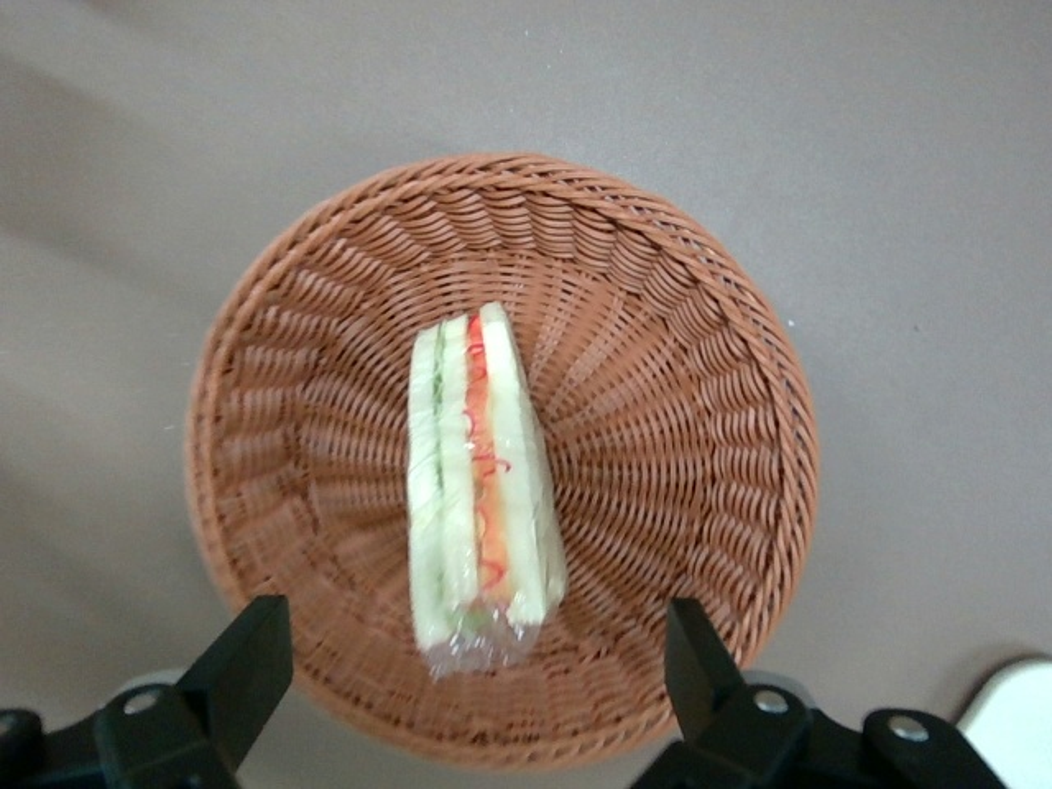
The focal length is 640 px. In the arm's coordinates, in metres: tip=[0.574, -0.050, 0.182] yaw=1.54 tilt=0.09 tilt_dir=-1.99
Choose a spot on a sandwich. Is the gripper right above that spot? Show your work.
Sandwich: pixel (477, 493)
Where the gripper would land: (512, 519)
Offset right in the image ≈ -0.013 m
Offset up in the image ≈ 0.008 m
Image right, in the arm's axes = (cos(yaw), sin(yaw)) = (cos(1.54), sin(1.54)) = (0.031, 1.000)
Image up, in the arm's axes = (-sin(yaw), cos(yaw)) = (-1.000, 0.031)
Move = offset right × image right + offset up × image up = -0.013 × (0.031, 1.000) + 0.008 × (-1.000, 0.031) = (-0.008, -0.013) m
Goal = tip + move = (0.574, -0.050) + (-0.008, -0.013) = (0.566, -0.063) m
Length of the move = √((-0.008)² + (-0.013)²) = 0.015 m
Lined up (within 0.02 m)? 0.015 < 0.02, so yes
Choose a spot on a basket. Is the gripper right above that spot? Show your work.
Basket: pixel (689, 329)
Where the gripper would land: (512, 519)
Offset right in the image ≈ 0.077 m
Offset up in the image ≈ 0.067 m
Image right, in the arm's axes = (cos(yaw), sin(yaw)) = (cos(1.54), sin(1.54)) = (0.031, 1.000)
Image up, in the arm's axes = (-sin(yaw), cos(yaw)) = (-1.000, 0.031)
Move = offset right × image right + offset up × image up = 0.077 × (0.031, 1.000) + 0.067 × (-1.000, 0.031) = (-0.065, 0.079) m
Goal = tip + move = (0.574, -0.050) + (-0.065, 0.079) = (0.509, 0.029) m
Length of the move = √((-0.065)² + 0.079²) = 0.102 m
Lined up (within 0.02 m)? 0.102 ≥ 0.02, so no
